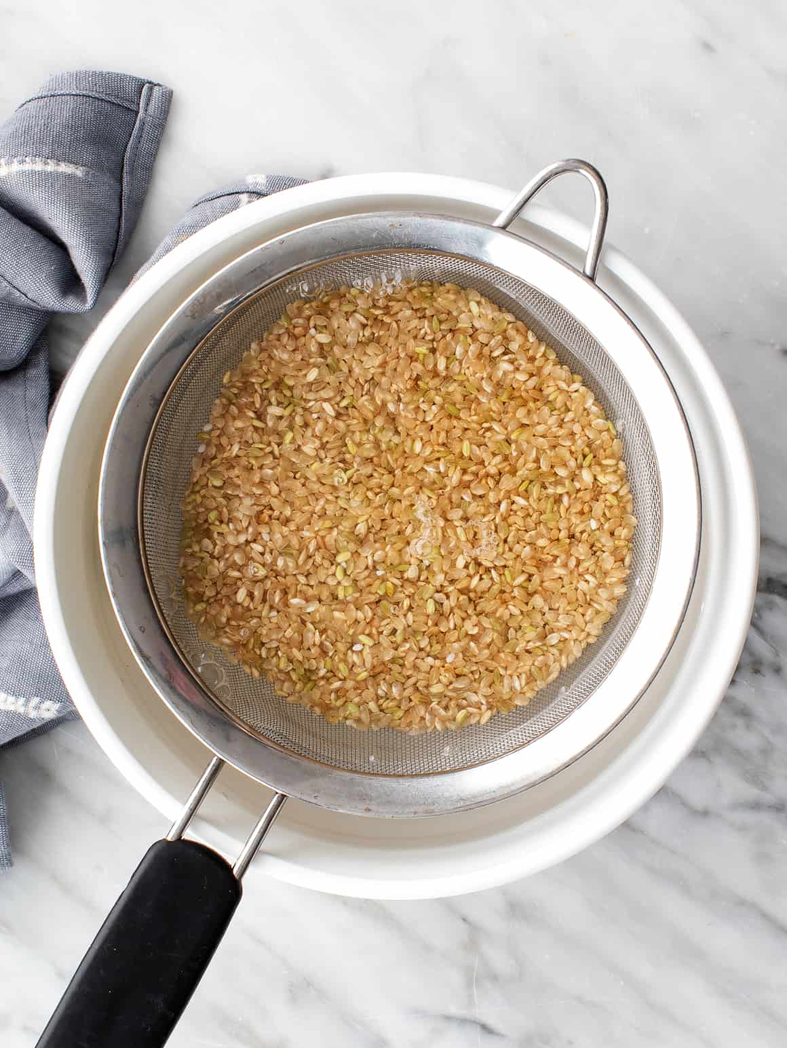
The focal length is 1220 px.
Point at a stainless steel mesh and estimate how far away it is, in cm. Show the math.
Pixel: (263, 695)
Opposite edges: (380, 770), (389, 251)
Apparent size = √((389 − 380)² + (770 − 251)²) = 519 px
Actual size ≈ 18.2 cm
Depth = focal length × actual size ÷ apparent size = 1220 × 18.2 ÷ 519 = 42.8 cm
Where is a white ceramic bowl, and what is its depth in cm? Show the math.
Pixel: (302, 824)
Opposite edges: (50, 446), (705, 719)
Apparent size = √((705 − 50)² + (719 − 446)²) = 710 px
Actual size ≈ 22.8 cm
Depth = focal length × actual size ÷ apparent size = 1220 × 22.8 ÷ 710 = 39.2 cm
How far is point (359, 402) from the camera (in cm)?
42.1
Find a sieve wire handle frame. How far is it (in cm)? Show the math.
Pixel: (598, 214)
Opposite edges: (529, 182), (606, 230)
Apparent size = √((606 − 529)² + (230 − 182)²) = 91 px
Actual size ≈ 2.7 cm
Depth = focal length × actual size ÷ apparent size = 1220 × 2.7 ÷ 91 = 36.2 cm
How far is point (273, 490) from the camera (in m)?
0.422
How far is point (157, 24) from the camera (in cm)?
47.3
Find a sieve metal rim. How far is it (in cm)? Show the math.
Pixel: (171, 670)
Opposite edges: (313, 800), (397, 213)
Apparent size = √((397 − 313)² + (800 − 213)²) = 593 px
Actual size ≈ 19.2 cm
Depth = focal length × actual size ÷ apparent size = 1220 × 19.2 ÷ 593 = 39.5 cm
